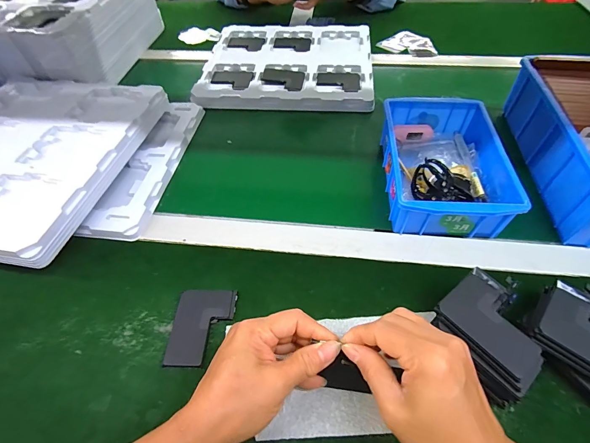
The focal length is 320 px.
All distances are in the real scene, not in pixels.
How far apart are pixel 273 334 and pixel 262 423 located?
58mm

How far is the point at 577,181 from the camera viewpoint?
35.3 cm

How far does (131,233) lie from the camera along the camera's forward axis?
391mm

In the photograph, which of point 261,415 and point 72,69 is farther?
point 72,69

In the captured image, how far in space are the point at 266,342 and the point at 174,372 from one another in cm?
11.9

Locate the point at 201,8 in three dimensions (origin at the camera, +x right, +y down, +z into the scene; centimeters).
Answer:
(-23.8, -54.5, 82.4)

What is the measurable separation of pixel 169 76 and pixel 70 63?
0.267m

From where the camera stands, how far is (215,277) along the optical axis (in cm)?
36.0

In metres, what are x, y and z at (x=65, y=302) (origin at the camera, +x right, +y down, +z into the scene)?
(-0.241, 0.085, 0.339)

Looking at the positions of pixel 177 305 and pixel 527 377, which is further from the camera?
pixel 177 305

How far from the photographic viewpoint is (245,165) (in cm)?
48.5

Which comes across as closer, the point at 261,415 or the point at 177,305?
the point at 261,415

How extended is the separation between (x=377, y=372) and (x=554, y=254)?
0.274 m

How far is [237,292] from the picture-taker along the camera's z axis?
1.130 ft

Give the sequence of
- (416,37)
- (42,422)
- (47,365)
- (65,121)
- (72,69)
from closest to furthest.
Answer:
1. (42,422)
2. (47,365)
3. (65,121)
4. (72,69)
5. (416,37)

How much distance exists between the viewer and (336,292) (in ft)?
1.127

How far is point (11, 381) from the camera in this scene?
293mm

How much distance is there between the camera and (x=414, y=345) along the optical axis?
0.207 m

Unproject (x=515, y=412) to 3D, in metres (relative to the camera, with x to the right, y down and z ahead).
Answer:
(0.185, 0.160, 0.271)

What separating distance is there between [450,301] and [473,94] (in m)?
0.433

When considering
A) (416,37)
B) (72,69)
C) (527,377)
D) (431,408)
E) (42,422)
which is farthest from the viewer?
(416,37)

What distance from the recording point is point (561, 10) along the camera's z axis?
2.248 feet

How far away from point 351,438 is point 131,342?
0.221 metres
